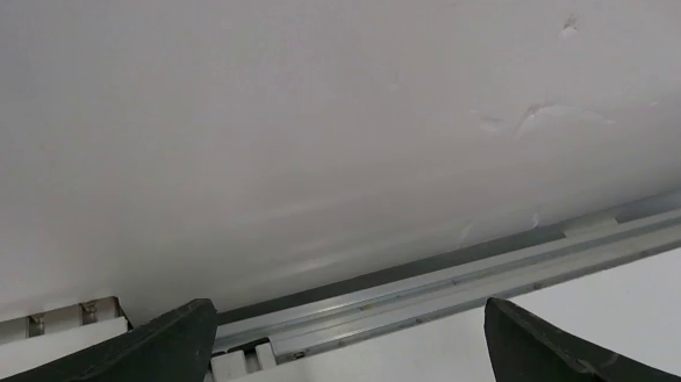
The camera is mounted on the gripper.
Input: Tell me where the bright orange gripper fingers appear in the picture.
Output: The gripper fingers are black rather than orange, and they appear along the bottom edge.
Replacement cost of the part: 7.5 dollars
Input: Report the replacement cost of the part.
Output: 7.5 dollars
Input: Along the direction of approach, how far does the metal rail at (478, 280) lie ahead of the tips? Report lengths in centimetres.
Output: approximately 13.5 cm
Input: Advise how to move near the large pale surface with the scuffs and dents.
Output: Move slowly and avoid scraping it.
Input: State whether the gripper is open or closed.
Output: The gripper is open, with a wide gap between its two fingers.
